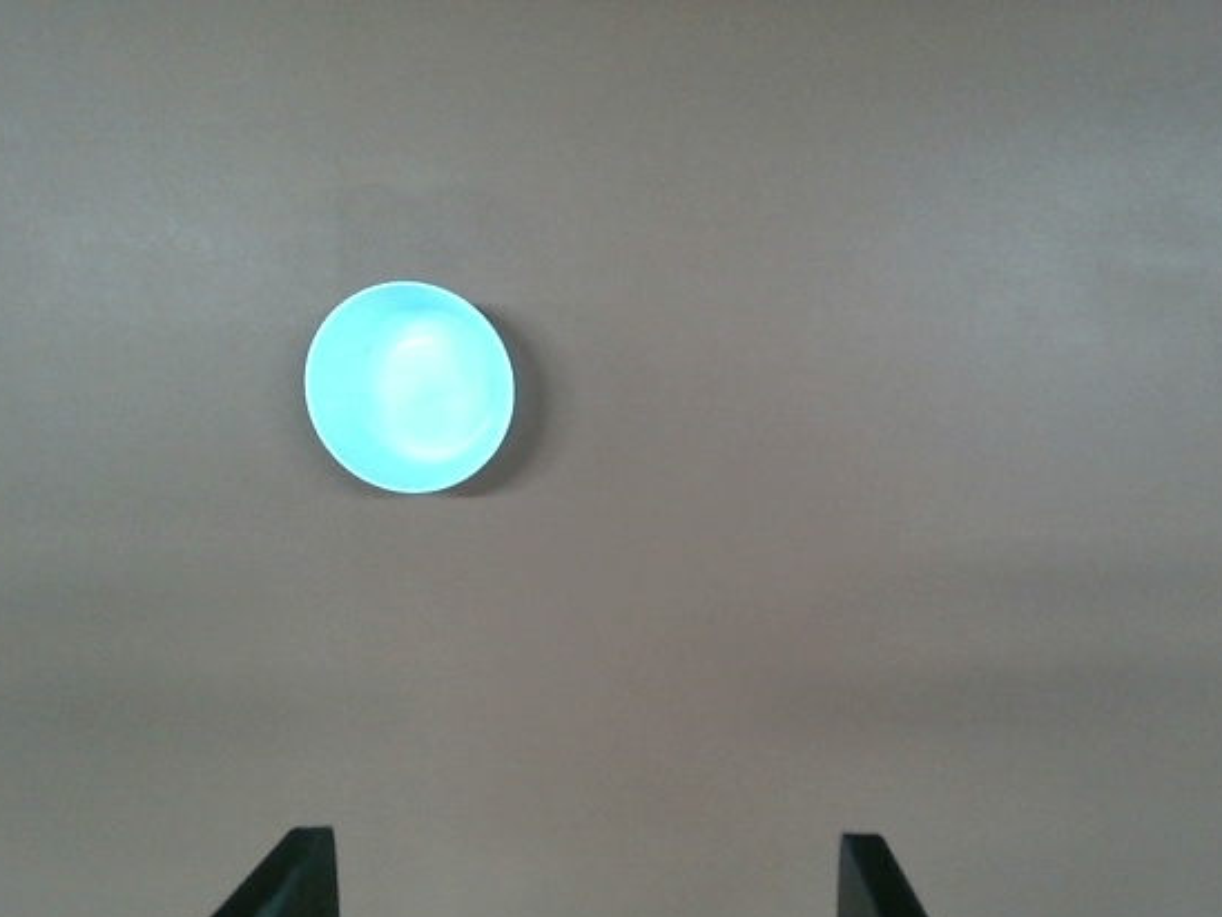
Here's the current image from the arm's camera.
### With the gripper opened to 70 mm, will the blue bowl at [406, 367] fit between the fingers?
nope

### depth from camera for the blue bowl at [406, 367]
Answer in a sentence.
The distance between the lens and the blue bowl at [406, 367] is 0.522 m.

